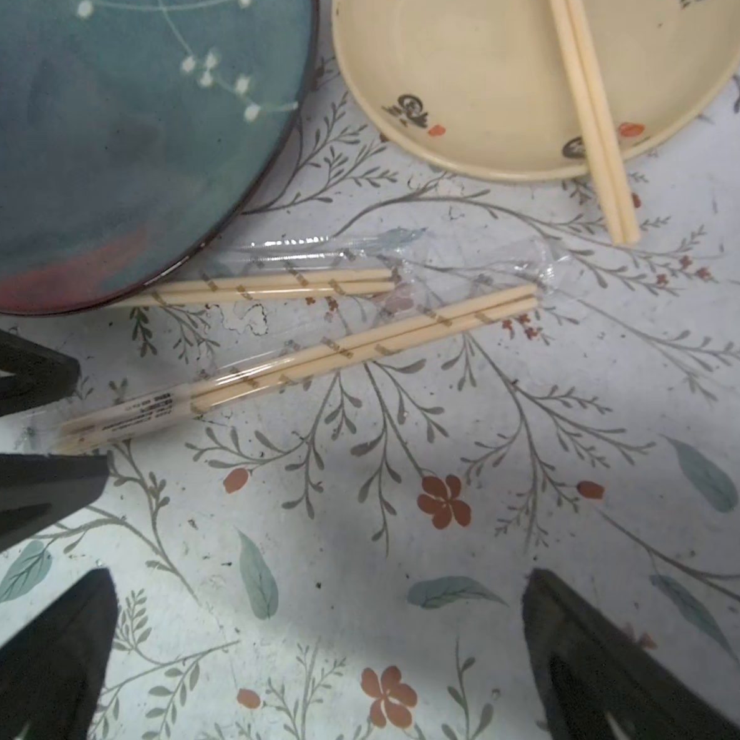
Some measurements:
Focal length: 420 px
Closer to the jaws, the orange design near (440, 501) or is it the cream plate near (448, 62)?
orange design
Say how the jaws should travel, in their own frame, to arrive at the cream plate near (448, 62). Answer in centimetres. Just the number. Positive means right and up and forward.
(5.2, 11.3, 14.6)
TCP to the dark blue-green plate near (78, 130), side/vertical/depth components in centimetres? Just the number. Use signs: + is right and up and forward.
(-11.6, 9.0, 15.6)
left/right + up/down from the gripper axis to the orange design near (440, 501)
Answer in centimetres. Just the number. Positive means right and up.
(4.2, -2.2)
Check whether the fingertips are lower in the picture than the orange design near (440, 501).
yes
